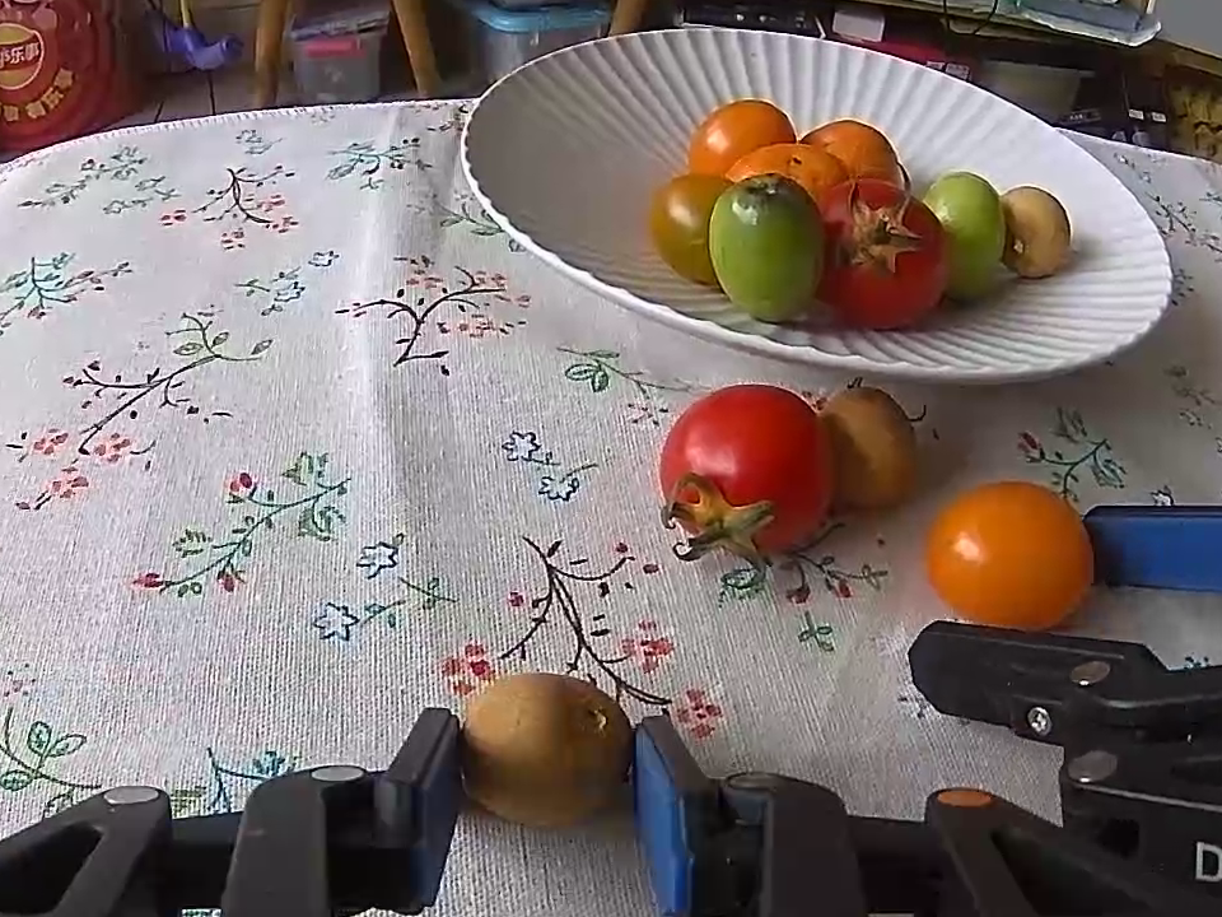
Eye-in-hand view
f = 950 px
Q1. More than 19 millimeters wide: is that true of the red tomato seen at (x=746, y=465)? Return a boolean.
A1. true

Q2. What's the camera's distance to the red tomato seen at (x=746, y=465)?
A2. 18.6 centimeters

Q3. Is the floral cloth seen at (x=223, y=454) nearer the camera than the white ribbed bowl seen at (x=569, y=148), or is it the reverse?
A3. the floral cloth

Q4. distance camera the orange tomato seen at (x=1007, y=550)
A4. 17.7 centimeters

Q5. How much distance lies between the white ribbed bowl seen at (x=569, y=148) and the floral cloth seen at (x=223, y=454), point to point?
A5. 14.2 centimeters

